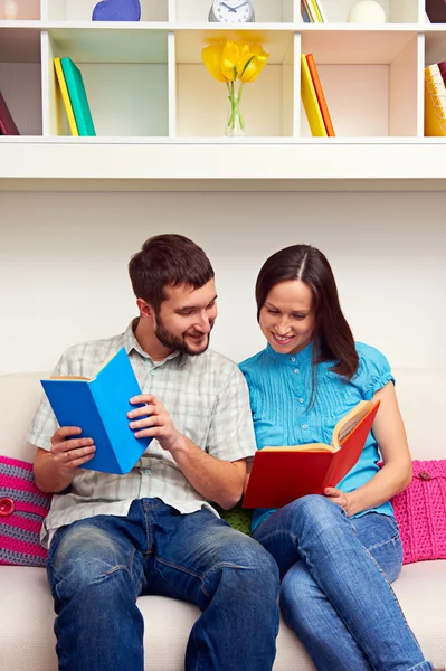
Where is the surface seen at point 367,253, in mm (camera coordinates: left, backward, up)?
(-435, -2508, 248)

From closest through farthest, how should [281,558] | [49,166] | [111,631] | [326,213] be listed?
[111,631], [281,558], [49,166], [326,213]

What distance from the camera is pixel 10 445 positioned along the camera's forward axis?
2045 millimetres

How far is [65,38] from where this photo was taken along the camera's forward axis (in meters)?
2.17

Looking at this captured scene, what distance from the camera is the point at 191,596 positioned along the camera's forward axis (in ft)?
5.32

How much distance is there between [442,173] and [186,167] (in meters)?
0.67

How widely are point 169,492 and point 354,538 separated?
422 mm

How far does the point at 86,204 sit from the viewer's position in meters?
2.45

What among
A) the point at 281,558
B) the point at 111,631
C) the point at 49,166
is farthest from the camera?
the point at 49,166

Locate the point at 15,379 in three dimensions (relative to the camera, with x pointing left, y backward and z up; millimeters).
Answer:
(539, -2152, -114)

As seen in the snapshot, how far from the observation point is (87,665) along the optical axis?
1.39 m

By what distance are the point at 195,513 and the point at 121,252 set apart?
3.13 ft

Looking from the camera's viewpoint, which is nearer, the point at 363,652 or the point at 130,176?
the point at 363,652

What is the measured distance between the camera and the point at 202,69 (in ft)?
7.95

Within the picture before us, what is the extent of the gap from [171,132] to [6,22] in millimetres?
491

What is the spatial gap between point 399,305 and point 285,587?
1161mm

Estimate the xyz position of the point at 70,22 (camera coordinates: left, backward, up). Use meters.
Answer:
(0.38, -2.10, 0.79)

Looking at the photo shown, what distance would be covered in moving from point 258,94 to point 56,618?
1.61 m

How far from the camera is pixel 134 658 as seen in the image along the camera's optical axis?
1415mm

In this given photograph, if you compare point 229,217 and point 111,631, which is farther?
point 229,217

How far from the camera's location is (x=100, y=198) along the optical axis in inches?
96.3

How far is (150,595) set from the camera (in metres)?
1.69

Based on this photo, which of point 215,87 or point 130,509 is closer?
point 130,509
